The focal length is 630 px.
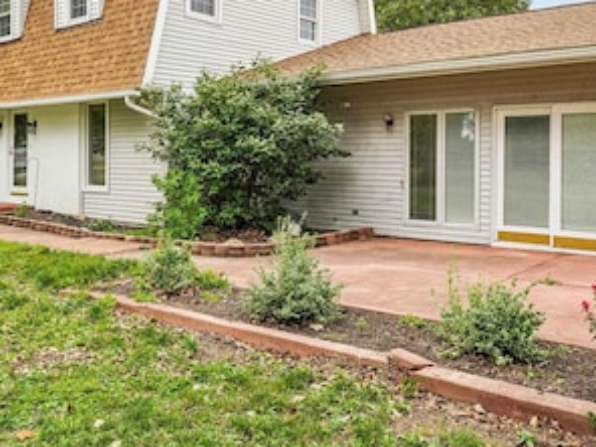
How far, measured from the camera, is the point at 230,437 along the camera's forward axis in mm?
3200

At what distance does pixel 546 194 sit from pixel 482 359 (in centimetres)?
525

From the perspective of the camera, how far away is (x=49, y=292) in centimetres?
604

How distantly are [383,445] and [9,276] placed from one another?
5.02 m

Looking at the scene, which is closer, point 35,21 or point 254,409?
point 254,409

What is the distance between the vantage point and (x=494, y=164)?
8.90 metres

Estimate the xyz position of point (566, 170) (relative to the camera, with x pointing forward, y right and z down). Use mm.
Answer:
(8336, 3585, -735)

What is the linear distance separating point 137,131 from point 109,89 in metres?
0.93

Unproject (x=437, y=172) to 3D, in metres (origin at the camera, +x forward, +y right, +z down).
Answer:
(9.50, 2.13, -0.81)

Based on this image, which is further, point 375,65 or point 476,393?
point 375,65

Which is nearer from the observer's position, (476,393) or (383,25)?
(476,393)

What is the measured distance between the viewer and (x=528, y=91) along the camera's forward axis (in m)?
8.49

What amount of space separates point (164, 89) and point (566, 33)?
6011 mm

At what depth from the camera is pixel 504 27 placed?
32.7 feet

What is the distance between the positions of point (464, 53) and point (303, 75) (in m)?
2.41

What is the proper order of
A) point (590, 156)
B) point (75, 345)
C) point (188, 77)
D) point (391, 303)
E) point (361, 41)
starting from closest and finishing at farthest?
point (75, 345), point (391, 303), point (590, 156), point (188, 77), point (361, 41)

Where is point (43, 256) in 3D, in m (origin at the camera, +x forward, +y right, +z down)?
(7.75, -3.09, 0.37)

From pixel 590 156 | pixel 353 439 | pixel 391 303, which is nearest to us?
pixel 353 439

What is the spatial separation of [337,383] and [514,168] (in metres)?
5.98

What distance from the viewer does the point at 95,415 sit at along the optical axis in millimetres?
3457

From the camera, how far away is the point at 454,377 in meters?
3.65

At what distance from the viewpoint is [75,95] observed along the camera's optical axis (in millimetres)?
10854

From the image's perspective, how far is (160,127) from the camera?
9.44m
